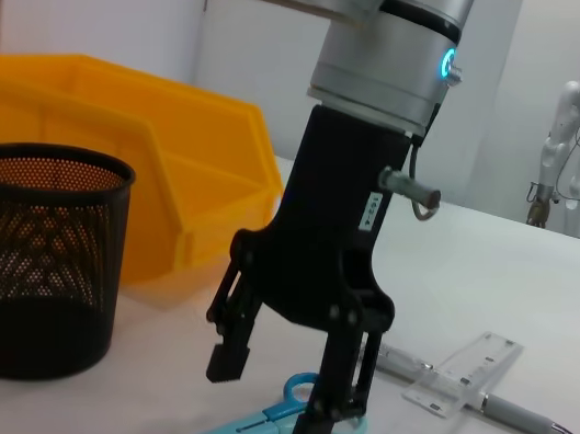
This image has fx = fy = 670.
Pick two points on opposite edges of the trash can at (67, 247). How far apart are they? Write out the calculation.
Real span ≈ 12.6 cm
Opposite edges: (67, 147), (67, 375)
Span in pixels = 375 - 147 = 228 px
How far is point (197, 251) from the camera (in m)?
0.437
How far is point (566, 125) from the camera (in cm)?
237.2
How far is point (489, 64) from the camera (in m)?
0.828
